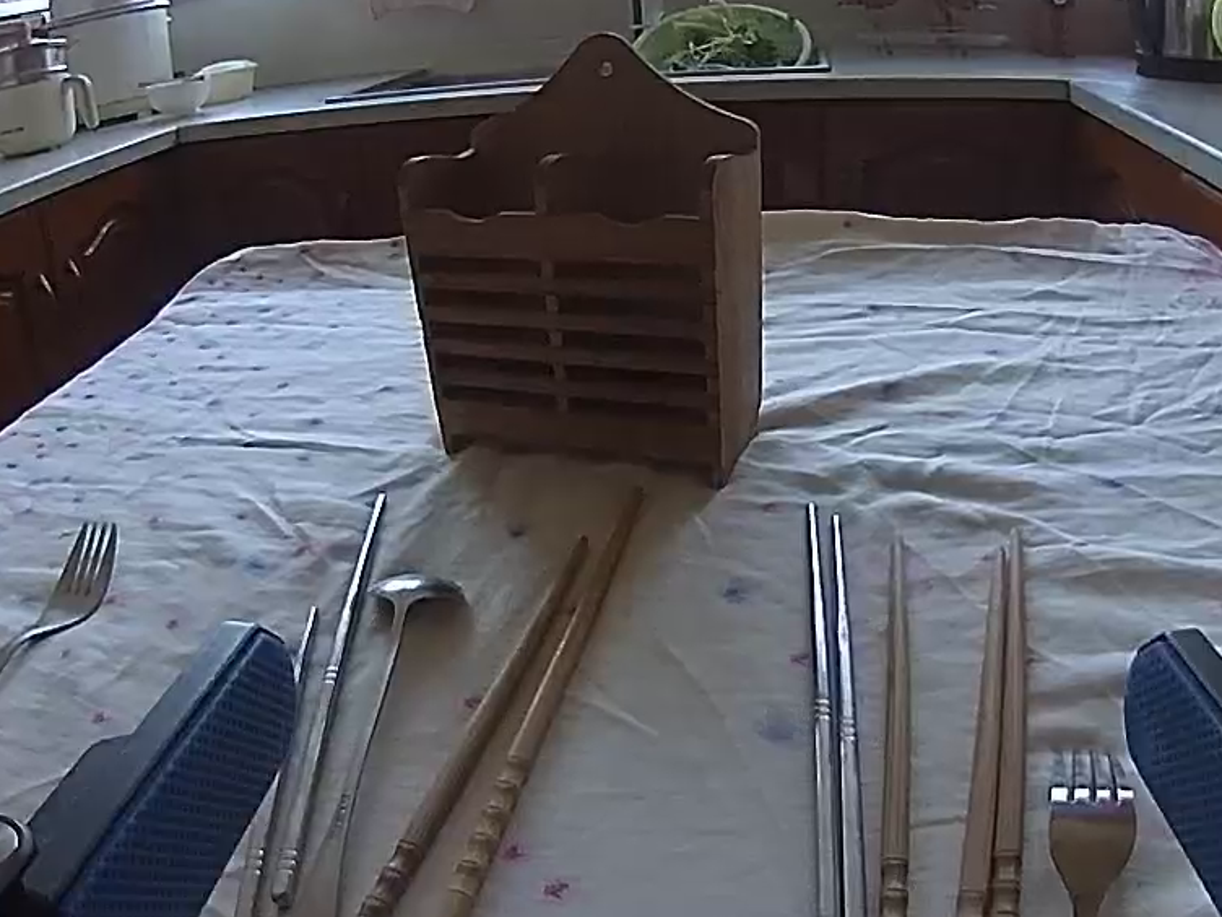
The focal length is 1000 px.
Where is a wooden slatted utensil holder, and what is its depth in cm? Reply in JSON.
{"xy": [587, 249], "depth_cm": 41.0}
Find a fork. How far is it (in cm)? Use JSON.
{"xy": [73, 602], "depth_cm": 34.1}
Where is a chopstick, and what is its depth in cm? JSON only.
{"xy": [389, 888], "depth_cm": 22.2}
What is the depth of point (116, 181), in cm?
136.2
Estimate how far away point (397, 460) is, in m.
0.459
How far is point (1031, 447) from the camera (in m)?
0.439
